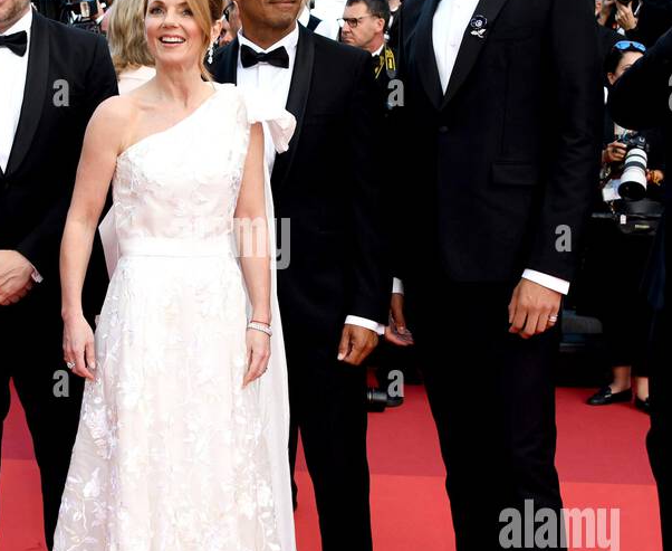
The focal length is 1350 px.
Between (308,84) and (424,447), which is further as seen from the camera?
(424,447)

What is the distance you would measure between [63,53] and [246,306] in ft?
2.79

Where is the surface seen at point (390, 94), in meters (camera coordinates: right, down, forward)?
(0.13, -0.45, 3.36)

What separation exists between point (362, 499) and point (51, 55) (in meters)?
1.38

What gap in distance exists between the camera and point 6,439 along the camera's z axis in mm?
5899

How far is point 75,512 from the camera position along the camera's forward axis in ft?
10.3

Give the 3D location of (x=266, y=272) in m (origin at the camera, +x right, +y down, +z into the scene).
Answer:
(-0.16, -0.01, 3.17)

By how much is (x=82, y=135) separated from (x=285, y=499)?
42.1 inches

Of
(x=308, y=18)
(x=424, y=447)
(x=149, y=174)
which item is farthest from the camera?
(x=308, y=18)

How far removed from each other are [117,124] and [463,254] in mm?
856

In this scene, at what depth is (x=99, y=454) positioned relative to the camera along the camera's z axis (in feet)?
10.3

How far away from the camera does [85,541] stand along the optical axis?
315 cm

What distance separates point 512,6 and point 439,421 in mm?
1012

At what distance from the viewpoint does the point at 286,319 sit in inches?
131

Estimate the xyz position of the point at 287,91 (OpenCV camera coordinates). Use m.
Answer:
(-0.12, -0.45, 3.32)

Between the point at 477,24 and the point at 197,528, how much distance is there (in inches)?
51.9

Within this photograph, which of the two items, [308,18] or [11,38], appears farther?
[308,18]

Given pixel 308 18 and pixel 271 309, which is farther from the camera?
pixel 308 18

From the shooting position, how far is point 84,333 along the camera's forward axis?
3128 mm

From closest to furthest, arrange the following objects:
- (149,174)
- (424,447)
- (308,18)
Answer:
(149,174)
(424,447)
(308,18)

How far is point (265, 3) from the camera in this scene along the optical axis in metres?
3.27

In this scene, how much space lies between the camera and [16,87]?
3415 millimetres

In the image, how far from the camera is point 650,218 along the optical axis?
21.3 feet
